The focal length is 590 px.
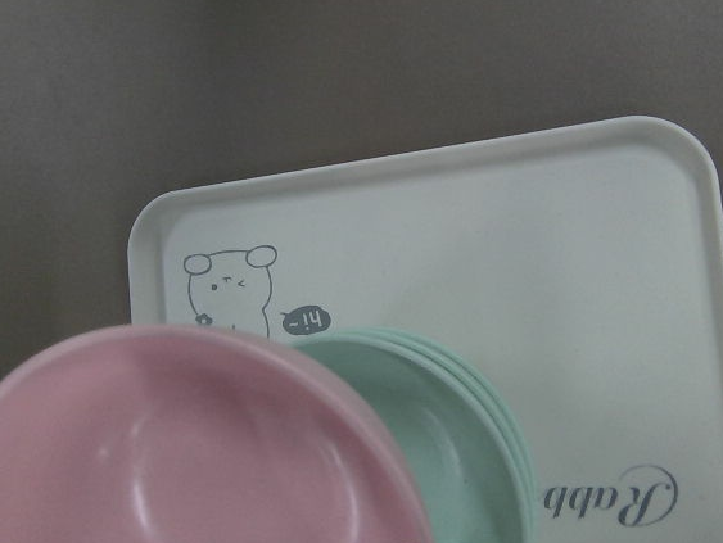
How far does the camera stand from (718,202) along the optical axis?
0.255 meters

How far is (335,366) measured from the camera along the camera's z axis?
0.297 m

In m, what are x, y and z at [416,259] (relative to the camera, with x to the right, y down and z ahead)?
(0.028, -0.006, 0.301)

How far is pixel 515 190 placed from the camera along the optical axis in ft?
0.938

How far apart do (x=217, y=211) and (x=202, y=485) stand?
0.557 feet

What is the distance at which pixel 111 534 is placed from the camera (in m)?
0.210

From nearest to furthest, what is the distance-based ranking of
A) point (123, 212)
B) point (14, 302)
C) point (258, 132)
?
point (258, 132) < point (123, 212) < point (14, 302)

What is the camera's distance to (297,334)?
1.055 ft

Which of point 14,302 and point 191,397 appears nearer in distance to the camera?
point 191,397

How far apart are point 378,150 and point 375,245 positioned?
0.050 m

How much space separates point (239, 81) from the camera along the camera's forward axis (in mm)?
337

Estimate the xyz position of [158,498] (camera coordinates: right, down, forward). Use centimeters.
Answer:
(-7.1, 8.0, 21.2)

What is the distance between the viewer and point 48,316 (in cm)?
37.7

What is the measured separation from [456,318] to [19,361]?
11.00 inches

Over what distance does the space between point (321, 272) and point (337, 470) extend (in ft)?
0.440

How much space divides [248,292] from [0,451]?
0.154m

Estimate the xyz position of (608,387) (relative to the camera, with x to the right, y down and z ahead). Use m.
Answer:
(0.114, 0.053, 0.271)

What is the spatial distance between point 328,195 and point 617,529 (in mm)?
213

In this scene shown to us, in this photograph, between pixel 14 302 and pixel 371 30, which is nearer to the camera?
pixel 371 30

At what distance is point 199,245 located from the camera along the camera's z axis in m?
0.342

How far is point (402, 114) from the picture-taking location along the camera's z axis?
30.6cm

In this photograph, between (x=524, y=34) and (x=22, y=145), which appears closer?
(x=524, y=34)

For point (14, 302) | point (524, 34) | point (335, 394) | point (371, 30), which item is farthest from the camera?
point (14, 302)
